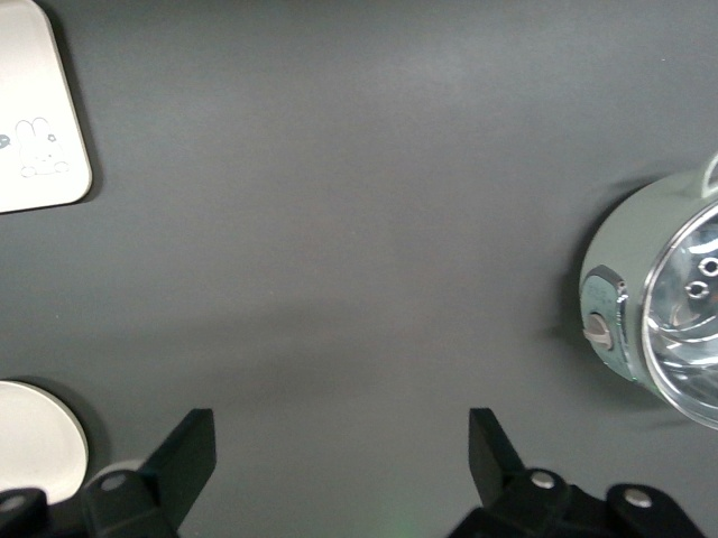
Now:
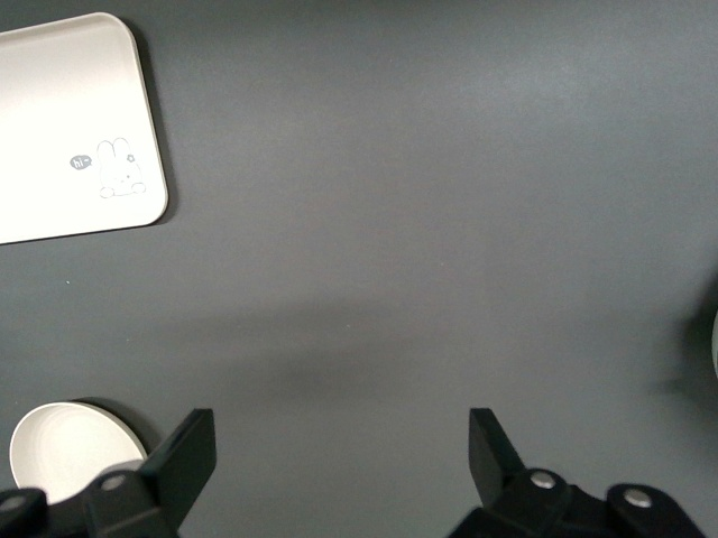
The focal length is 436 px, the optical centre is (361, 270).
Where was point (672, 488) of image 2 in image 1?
[556, 420]
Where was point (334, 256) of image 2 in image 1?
[255, 228]
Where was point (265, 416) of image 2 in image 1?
[197, 382]
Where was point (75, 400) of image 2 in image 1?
[4, 380]
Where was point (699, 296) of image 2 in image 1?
[570, 254]
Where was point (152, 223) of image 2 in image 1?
[76, 201]
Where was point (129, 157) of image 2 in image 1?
[50, 137]
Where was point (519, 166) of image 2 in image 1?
[417, 143]
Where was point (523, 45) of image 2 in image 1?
[415, 35]
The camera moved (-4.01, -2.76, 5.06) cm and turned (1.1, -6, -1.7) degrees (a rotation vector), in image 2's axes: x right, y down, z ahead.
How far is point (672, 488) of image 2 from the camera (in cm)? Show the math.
In image 1: (556, 420)
Lens distortion: small
Corrected for the turn = (556, 420) rotated by (-1.1, 6, 1.7) degrees = (610, 445)
Disparity in x = 610 - 672 = -62 px
Pixels from centre = 610 - 361 = 249 px
Depth = (focal length * move right - pixels from centre * move ahead) / disparity = (436 * (-4.01) - 249 * 5.06) / (-62) = (-1748.36 - 1259.94) / (-62) = -3008.3 / (-62) = 48.5 cm
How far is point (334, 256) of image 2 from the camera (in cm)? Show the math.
In image 1: (255, 228)
Lens distortion: small
Corrected for the turn = (255, 228) rotated by (-1.1, 6, 1.7) degrees = (304, 235)
Disparity in x = 304 - 334 = -30 px
Pixels from centre = 304 - 361 = -57 px
Depth = (focal length * move right - pixels from centre * move ahead) / disparity = (436 * (-4.01) - (-57) * 5.06) / (-30) = (-1748.36 - (-288.42)) / (-30) = -1459.94 / (-30) = 48.7 cm
